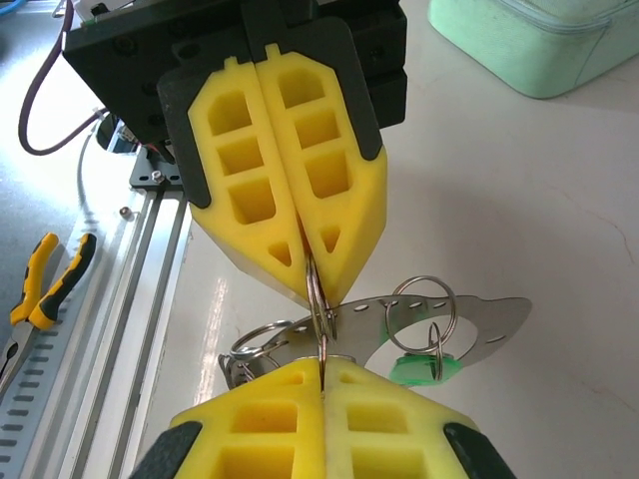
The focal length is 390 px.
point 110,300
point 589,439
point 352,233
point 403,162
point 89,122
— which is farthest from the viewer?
point 89,122

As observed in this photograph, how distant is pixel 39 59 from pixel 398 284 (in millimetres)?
602

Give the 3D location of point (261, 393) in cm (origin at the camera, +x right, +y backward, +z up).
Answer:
(-1.1, -7.4, -2.9)

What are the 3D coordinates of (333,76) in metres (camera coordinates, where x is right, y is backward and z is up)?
(0.004, -0.098, 0.041)

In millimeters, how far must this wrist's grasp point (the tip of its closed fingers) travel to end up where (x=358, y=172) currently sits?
51

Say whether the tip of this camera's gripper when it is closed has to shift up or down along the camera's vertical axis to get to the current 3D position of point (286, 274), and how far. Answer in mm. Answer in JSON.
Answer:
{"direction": "up", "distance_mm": 25}

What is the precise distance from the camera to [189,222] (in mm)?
400

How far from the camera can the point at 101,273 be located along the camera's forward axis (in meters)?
0.377

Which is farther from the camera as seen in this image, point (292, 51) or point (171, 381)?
point (171, 381)

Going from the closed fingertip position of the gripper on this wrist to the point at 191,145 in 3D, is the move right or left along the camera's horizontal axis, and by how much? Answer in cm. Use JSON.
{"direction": "left", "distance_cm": 3.3}

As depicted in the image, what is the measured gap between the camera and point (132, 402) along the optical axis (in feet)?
1.037

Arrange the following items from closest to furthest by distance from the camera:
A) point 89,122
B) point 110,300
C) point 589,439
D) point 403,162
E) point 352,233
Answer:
1. point 352,233
2. point 589,439
3. point 110,300
4. point 403,162
5. point 89,122

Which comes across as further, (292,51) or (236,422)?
(292,51)

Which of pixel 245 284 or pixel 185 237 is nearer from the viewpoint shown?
pixel 245 284

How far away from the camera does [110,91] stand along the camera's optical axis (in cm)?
11.8

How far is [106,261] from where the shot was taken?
38.3cm

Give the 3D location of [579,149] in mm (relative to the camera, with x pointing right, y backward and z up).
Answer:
(273, -404, 94)

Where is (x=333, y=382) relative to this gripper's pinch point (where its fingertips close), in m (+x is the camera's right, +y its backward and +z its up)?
(0.002, 0.016, 0.005)

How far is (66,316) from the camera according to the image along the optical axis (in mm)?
357

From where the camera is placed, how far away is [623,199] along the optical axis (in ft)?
1.219

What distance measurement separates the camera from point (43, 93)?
523mm

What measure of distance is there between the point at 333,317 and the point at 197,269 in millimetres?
293

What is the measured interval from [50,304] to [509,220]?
1.400 ft

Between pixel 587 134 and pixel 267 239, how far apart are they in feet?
1.481

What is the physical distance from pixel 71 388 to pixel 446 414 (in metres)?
0.357

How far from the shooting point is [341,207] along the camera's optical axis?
9.4 cm

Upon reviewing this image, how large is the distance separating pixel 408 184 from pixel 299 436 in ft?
1.192
